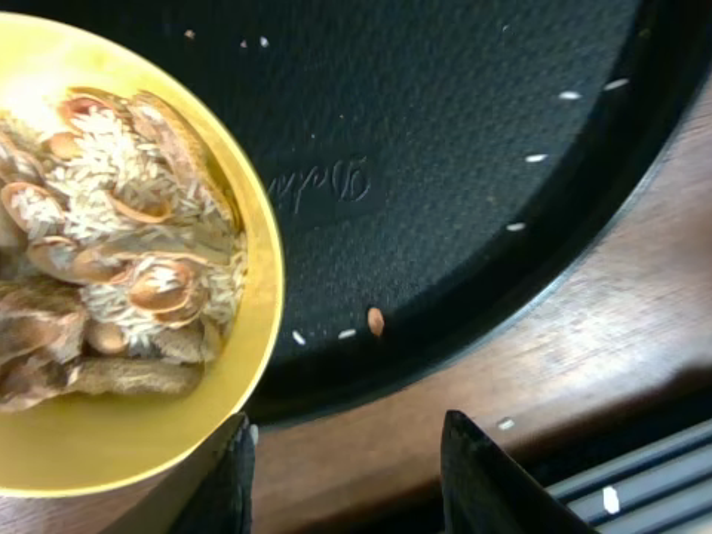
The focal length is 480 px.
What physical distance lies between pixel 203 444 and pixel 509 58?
0.526 ft

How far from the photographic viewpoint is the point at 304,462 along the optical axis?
8.12 inches

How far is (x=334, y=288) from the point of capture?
184 mm

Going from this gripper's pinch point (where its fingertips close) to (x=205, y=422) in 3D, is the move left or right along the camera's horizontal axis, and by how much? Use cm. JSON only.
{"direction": "left", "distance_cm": 4.3}

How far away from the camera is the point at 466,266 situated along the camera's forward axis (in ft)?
0.623

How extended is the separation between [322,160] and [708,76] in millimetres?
135

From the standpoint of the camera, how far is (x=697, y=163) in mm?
200

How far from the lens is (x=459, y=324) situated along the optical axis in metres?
0.183

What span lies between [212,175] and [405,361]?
96 mm

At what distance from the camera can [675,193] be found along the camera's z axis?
0.202m

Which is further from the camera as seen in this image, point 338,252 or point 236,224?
point 338,252

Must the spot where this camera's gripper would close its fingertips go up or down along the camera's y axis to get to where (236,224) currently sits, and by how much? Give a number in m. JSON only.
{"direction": "up", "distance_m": 0.047}

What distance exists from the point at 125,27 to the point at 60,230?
67mm

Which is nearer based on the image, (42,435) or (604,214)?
(42,435)

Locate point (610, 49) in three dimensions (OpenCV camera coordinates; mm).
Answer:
(93, -80, 176)

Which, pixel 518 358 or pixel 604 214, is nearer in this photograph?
pixel 604 214

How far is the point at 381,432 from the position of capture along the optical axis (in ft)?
0.684

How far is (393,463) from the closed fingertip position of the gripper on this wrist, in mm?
132

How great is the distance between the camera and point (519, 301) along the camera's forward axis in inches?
7.01

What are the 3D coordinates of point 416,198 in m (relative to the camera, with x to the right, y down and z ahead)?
(0.022, -0.026, 0.180)

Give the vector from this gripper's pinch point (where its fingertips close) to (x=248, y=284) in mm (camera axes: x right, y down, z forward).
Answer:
(-31, -29, 53)

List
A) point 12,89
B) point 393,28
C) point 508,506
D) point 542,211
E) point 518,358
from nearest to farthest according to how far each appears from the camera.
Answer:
point 508,506 < point 12,89 < point 393,28 < point 542,211 < point 518,358

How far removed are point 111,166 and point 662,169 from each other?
20.7cm

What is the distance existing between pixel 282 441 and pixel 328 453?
0.021m

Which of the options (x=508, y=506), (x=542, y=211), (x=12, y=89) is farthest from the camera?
(x=542, y=211)

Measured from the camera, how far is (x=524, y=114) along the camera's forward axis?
0.178 m

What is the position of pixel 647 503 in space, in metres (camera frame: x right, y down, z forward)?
(0.134, 0.109, 0.221)
